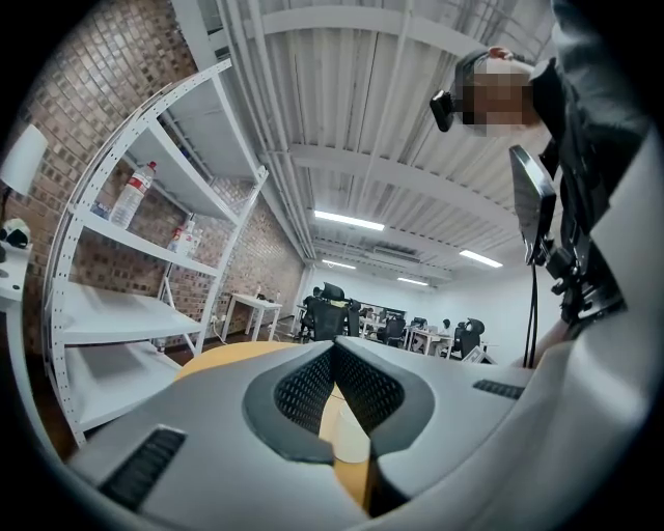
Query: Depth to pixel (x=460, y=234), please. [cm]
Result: 268.3
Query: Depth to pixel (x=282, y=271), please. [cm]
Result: 363.4
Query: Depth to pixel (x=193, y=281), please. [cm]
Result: 128.6
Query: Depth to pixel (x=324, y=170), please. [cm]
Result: 216.3
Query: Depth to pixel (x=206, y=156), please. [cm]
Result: 88.0
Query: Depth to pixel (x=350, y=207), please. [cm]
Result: 292.5
